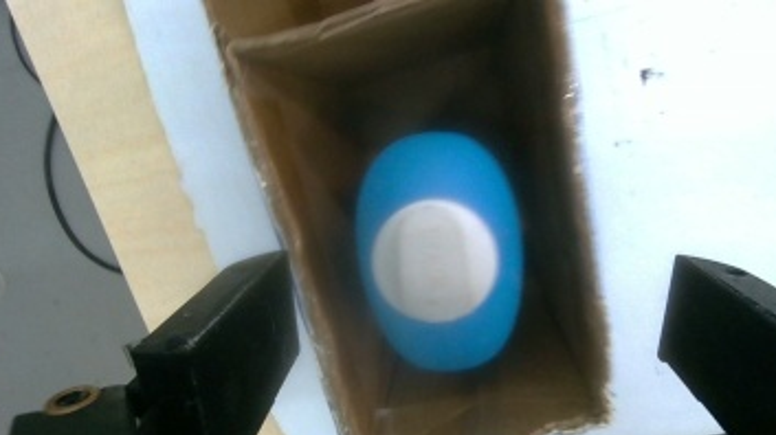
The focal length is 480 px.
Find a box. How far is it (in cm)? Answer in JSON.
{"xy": [497, 95], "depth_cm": 29.2}
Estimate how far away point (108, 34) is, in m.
0.318
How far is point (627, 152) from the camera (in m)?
0.300
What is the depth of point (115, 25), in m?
0.316
